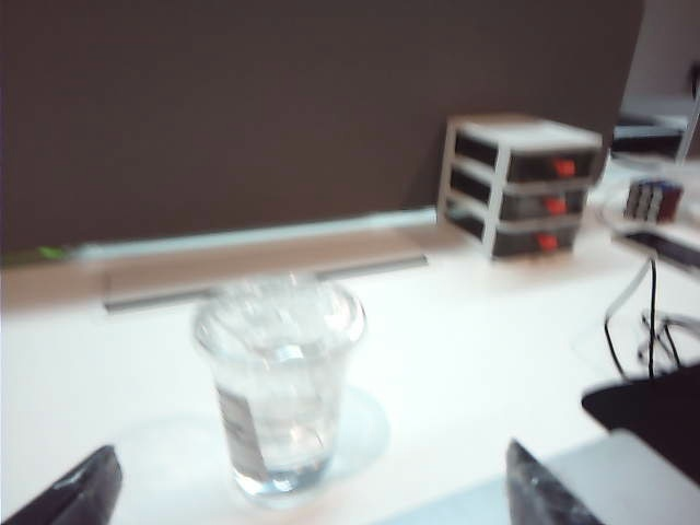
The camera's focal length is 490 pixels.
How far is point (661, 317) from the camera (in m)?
0.53
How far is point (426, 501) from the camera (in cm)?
30.9
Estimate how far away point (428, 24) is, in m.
0.62
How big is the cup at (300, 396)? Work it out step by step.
Actual size ≈ 12.6 cm
Edge pixels: (264, 277), (323, 470)
Size in the image = sqrt((323 - 264)^2 + (470 - 277)^2) = 202 px
